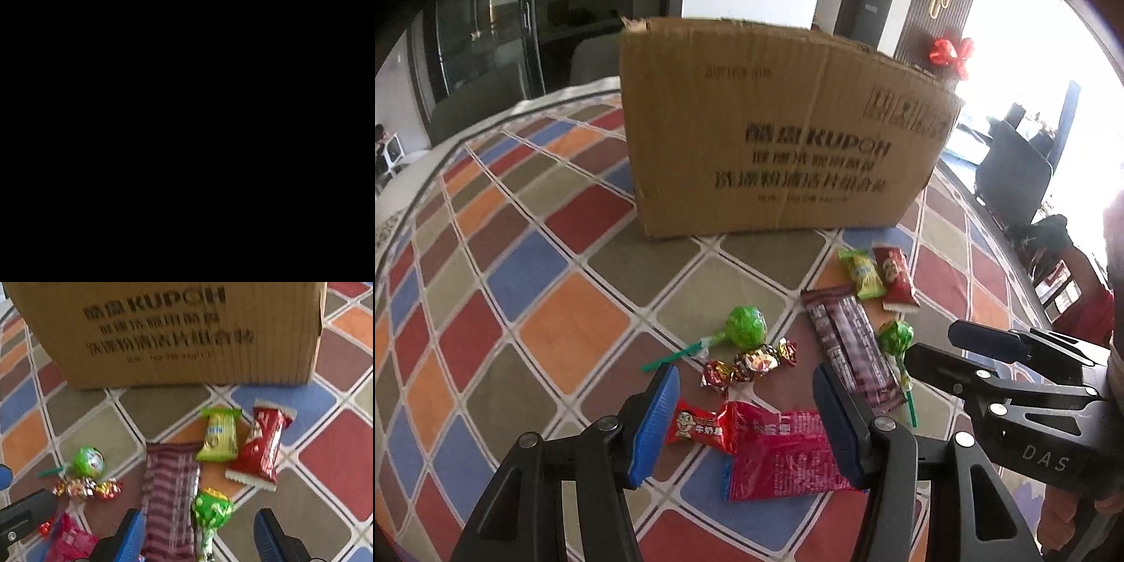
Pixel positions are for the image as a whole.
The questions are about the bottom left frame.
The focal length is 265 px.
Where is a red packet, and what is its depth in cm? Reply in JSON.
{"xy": [261, 448], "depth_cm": 16.7}
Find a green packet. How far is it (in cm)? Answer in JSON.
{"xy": [219, 435], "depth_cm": 18.3}
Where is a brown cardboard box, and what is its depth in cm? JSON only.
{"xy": [178, 297], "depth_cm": 14.7}
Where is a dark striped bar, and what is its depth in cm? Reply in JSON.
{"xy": [169, 508], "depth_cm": 16.9}
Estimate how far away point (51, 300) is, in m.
0.151
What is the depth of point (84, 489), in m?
0.178
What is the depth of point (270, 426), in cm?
17.4
